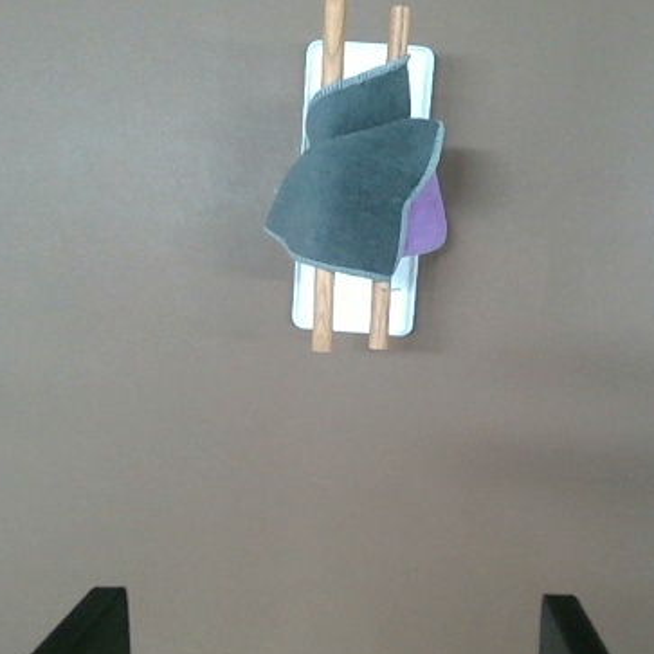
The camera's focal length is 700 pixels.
> check: width of the grey towel at pixel (345,197) < 50 millimetres?
(A) Yes
(B) No
B
> I'm curious how long the grey towel at pixel (345,197) is.
(A) 327 millimetres
(B) 151 millimetres
B
